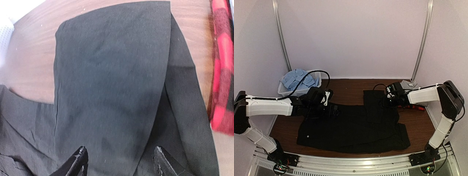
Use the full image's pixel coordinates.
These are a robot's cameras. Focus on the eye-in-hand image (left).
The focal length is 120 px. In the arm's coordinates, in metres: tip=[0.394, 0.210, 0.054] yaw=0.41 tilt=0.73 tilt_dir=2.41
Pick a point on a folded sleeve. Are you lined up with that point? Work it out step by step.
Folded sleeve: at (120, 159)
Spot straight below the gripper: (132, 145)
Gap right in the image ≈ -0.013 m
Gap up in the image ≈ -0.018 m
Image right, in the arm's axes = (cos(yaw), sin(yaw)) = (cos(0.41), sin(0.41)) = (0.917, 0.399)
Image up, in the arm's axes = (-sin(yaw), cos(yaw)) = (-0.399, 0.917)
Move = gap right × image right + gap up × image up = -0.013 × (0.917, 0.399) + (-0.018) × (-0.399, 0.917) = (-0.005, -0.022) m
Goal = tip + move = (0.394, 0.210) + (-0.005, -0.022) = (0.389, 0.188) m
Length of the move = √((-0.005)² + (-0.022)²) = 0.023 m
Lined up (within 0.02 m)? 0.023 ≥ 0.02, so no
